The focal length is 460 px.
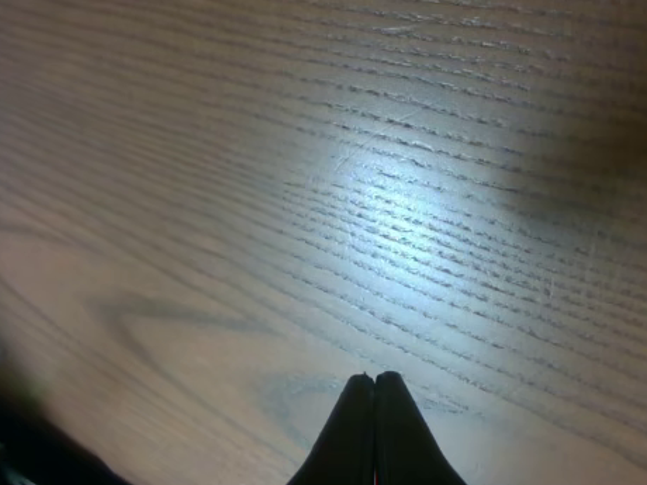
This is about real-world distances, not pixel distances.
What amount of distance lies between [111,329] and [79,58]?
13.6 centimetres

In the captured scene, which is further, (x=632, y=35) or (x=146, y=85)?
(x=146, y=85)

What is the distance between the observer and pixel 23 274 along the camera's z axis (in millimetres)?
268

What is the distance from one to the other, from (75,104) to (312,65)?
0.354ft

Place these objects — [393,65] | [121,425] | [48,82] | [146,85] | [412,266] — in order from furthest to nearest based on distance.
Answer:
[121,425], [48,82], [146,85], [412,266], [393,65]

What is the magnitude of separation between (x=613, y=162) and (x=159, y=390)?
0.236 meters

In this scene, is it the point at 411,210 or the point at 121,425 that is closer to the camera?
the point at 411,210

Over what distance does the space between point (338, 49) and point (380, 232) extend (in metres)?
0.053

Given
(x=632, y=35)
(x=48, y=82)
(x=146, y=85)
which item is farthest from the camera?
(x=48, y=82)

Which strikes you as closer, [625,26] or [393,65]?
[625,26]

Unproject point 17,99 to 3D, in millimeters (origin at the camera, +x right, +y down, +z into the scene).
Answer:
(-125, -59, 199)

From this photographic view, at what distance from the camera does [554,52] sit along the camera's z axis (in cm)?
9.5

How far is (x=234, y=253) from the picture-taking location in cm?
17.4

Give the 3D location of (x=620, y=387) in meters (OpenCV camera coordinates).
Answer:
(0.083, 0.041, 0.119)

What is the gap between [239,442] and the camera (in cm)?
23.4

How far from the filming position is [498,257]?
12.2 centimetres

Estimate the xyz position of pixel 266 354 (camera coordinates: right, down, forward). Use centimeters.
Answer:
(-2.3, 4.6, 19.1)

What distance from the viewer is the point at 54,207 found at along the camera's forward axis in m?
0.222

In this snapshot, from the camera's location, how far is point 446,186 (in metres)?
0.121

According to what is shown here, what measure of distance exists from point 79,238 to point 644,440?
236 mm

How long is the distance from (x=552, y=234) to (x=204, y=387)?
178 millimetres

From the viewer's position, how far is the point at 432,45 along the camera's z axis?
0.107m

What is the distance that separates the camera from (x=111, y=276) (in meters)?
0.224
